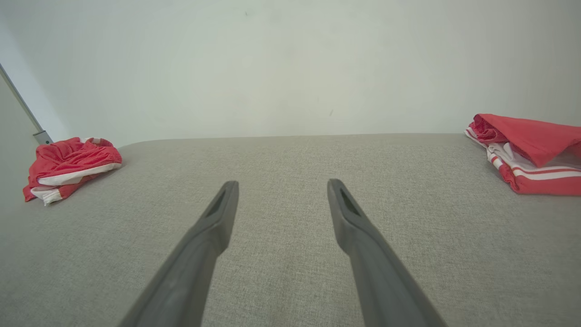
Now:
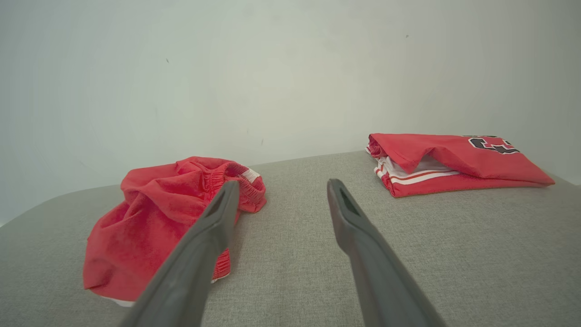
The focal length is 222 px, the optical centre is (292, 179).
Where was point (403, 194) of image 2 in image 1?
[530, 190]
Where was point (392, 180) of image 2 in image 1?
[515, 173]
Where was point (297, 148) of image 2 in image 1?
[371, 123]
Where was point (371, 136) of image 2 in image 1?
[479, 116]
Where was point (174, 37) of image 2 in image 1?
out of view
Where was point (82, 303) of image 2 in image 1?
[163, 247]
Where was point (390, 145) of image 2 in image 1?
[512, 130]
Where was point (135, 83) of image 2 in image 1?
[212, 37]
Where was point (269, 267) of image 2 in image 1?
hidden
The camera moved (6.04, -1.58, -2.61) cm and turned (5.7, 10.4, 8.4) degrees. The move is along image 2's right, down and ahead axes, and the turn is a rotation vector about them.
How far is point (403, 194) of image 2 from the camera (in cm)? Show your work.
Match in image 1: (530, 190)
Lens distortion: too large to triangulate
Depth by eye ≈ 28.7 cm
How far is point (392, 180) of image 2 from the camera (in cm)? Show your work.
Match in image 1: (515, 173)
Lens distortion: too large to triangulate
Depth by eye ≈ 29.9 cm
